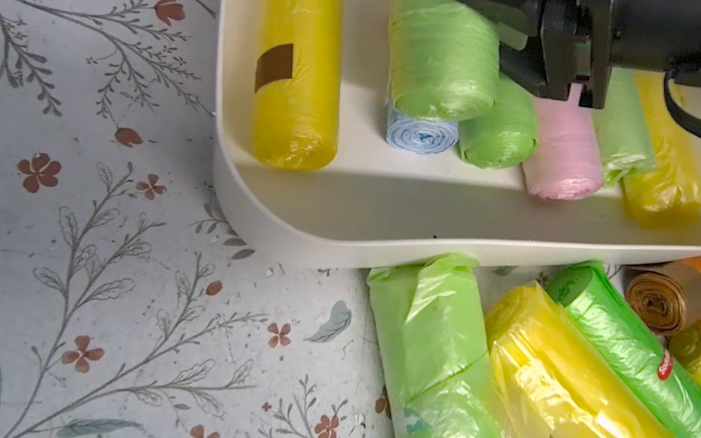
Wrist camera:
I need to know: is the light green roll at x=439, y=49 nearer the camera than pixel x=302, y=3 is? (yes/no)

Yes.

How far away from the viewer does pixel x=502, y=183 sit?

It's roughly 34.1 cm from the lens.

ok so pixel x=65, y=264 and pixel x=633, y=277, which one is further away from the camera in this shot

That would be pixel x=633, y=277.

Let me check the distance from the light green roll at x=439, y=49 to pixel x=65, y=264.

About 18.9 cm apart.

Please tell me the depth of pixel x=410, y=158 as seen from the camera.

I'd say 32.1 cm.

